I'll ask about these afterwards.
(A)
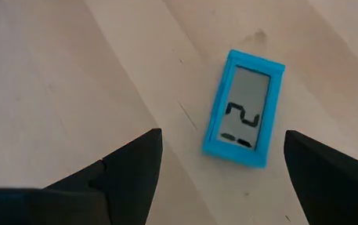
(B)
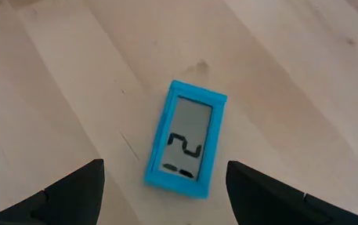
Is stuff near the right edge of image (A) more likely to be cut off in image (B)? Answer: no
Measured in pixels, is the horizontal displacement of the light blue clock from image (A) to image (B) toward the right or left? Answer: left
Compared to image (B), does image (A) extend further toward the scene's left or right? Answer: left
